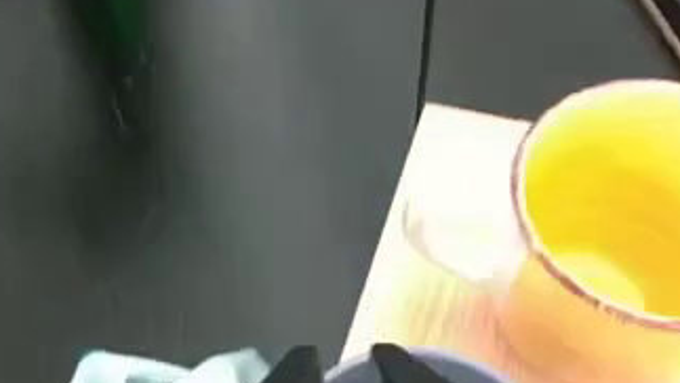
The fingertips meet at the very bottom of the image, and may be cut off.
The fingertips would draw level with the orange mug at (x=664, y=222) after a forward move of 14.4 centimetres.
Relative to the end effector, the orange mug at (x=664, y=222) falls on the right.
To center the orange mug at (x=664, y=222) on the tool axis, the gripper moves 13.3 centimetres right and 2.2 centimetres down.
